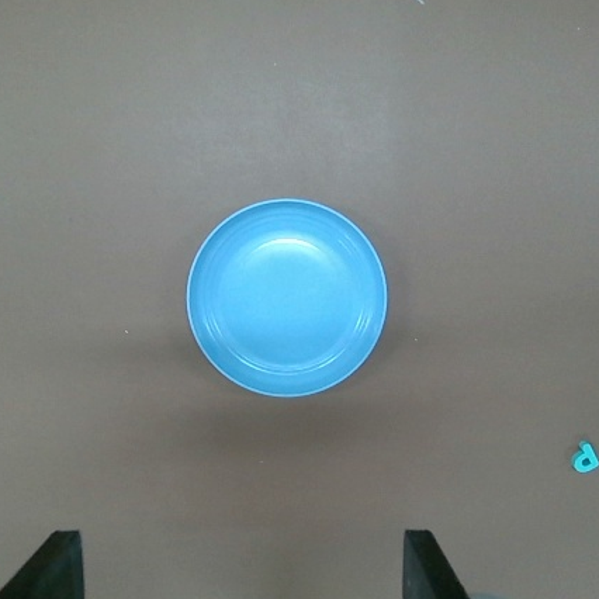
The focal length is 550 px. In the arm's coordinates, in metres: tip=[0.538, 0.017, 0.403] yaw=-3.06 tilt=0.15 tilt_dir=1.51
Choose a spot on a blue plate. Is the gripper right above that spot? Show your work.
Blue plate: pixel (288, 281)
Where the gripper would land: (276, 304)
Gap right in the picture ~ 0.014 m
Gap up in the picture ~ 0.023 m
Picture right, in the arm's axes = (cos(yaw), sin(yaw)) = (cos(-3.06), sin(-3.06)) = (-0.997, -0.082)
Picture up, in the arm's axes = (-sin(yaw), cos(yaw)) = (0.082, -0.997)
Move = gap right * picture right + gap up * picture up = 0.014 * (-0.997, -0.082) + 0.023 * (0.082, -0.997) = (-0.012, -0.024) m
New position = tip + move = (0.538, 0.017) + (-0.012, -0.024) = (0.526, -0.007) m
Length of the move = sqrt((-0.012)**2 + (-0.024)**2) = 0.027 m
Lined up (within 0.02 m)? 0.027 >= 0.02, so no
